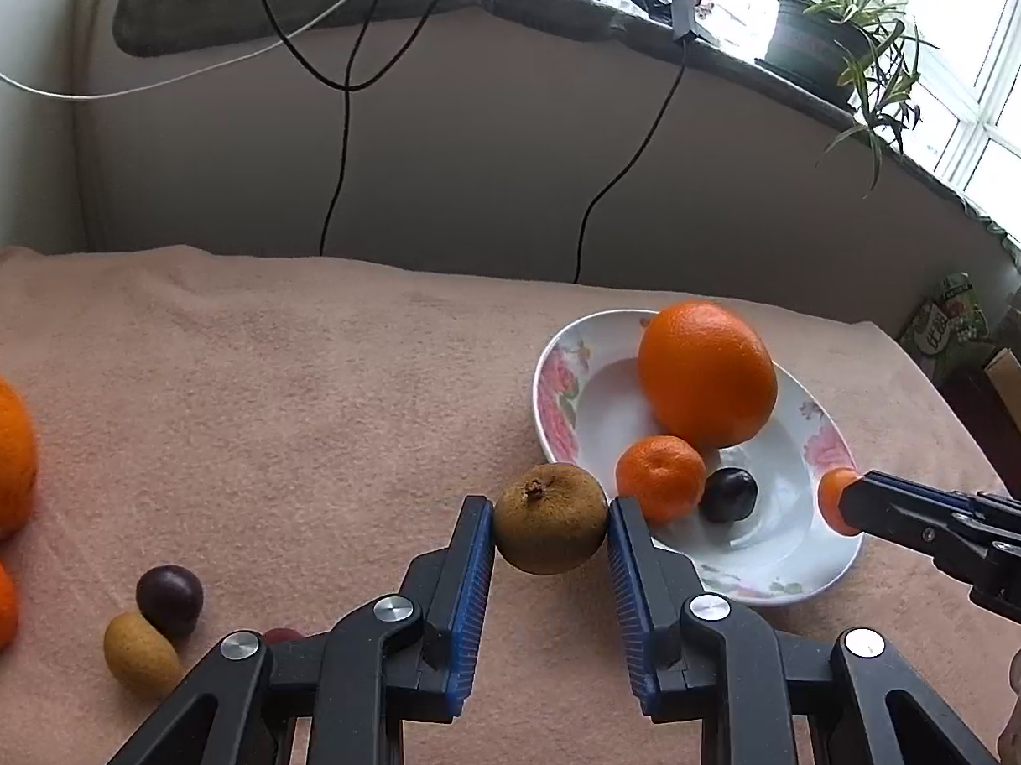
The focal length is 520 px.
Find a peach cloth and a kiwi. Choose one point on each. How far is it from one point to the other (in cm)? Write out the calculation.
Peach cloth: pixel (278, 428), depth: about 19.8 cm
Kiwi: pixel (549, 523), depth: about 10.8 cm
Offset in the image plane: about 11.6 cm
Depth offset = 19.8 - 10.8 = 9.0 cm
Straight-line distance = sqrt(offset in the image plane^2 + depth offset^2) = sqrt(11.6^2 + 9.0^2) = 14.7 cm
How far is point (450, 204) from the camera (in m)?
0.423
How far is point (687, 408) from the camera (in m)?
0.232
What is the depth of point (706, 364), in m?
0.225
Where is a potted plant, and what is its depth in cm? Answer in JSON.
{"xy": [862, 42], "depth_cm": 38.0}
